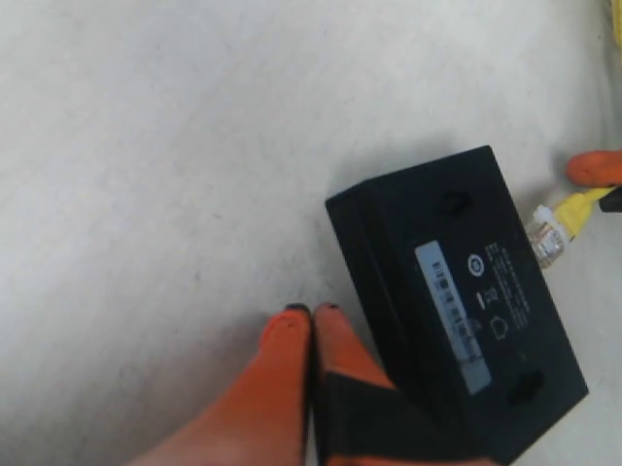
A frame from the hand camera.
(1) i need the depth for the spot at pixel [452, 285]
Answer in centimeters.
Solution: 12.8 centimeters
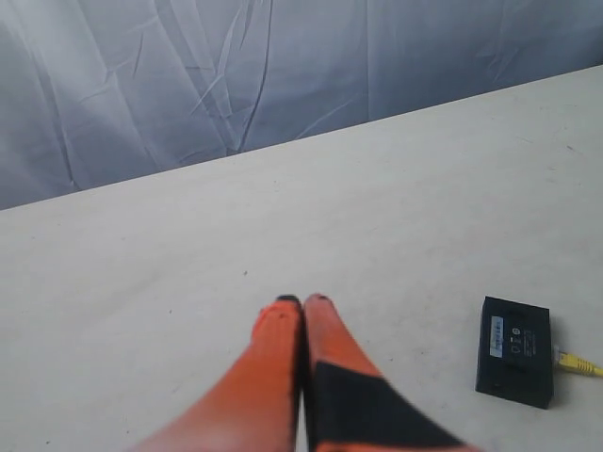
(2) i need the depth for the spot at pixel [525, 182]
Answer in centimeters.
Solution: 58.8 centimeters
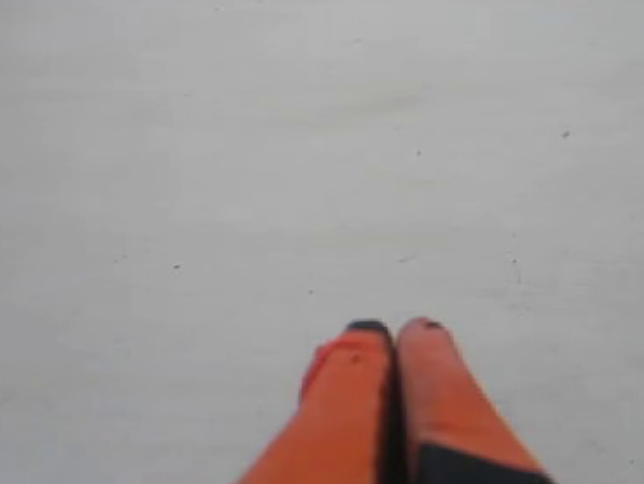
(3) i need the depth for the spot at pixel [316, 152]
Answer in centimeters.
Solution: 47.0 centimeters
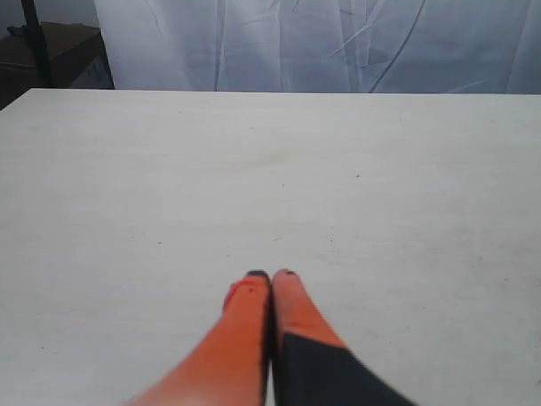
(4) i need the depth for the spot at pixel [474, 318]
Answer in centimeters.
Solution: 33.0 centimeters
